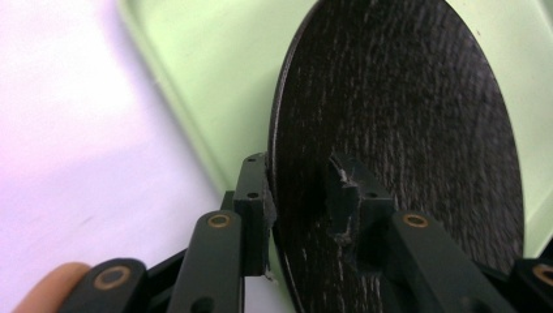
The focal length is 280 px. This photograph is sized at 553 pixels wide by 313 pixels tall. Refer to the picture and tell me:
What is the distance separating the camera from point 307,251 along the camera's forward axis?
9.0cm

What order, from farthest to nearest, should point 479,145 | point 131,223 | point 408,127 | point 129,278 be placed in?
point 479,145 > point 408,127 > point 131,223 > point 129,278

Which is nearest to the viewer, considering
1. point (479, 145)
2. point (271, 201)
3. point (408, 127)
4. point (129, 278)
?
point (129, 278)

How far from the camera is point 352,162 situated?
94 millimetres

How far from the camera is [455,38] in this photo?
16.4 cm

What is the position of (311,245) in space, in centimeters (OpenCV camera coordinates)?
(1.1, 2.9, 9.1)

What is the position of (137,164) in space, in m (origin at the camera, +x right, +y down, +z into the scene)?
(-0.062, 0.004, 0.126)

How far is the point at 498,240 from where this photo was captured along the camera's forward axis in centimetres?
15.4

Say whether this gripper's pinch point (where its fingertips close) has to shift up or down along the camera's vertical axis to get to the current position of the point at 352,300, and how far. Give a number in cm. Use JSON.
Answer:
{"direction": "down", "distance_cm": 4.2}

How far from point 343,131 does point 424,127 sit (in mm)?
61

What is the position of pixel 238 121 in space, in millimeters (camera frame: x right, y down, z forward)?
(-19, -17, 142)

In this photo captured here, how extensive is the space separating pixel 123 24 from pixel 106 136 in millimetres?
53

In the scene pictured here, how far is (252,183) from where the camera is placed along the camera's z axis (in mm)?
84

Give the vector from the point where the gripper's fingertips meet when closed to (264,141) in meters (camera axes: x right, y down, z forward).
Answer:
(-0.016, -0.015, 0.032)

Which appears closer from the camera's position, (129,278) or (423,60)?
(129,278)

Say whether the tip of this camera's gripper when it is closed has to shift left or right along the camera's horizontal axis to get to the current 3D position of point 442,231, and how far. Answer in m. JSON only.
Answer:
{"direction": "right", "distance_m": 0.028}

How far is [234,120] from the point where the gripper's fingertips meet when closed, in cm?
4.9

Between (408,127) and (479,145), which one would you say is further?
(479,145)

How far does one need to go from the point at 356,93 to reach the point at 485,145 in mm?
100

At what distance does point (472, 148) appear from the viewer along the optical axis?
162 mm

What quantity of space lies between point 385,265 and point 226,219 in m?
0.04

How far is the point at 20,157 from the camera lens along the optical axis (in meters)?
0.11

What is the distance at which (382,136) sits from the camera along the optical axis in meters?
0.13

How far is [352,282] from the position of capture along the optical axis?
0.10 m

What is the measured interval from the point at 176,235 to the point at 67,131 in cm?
6.4

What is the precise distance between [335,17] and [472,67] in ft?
0.35

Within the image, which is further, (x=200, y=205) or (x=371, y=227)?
(x=200, y=205)
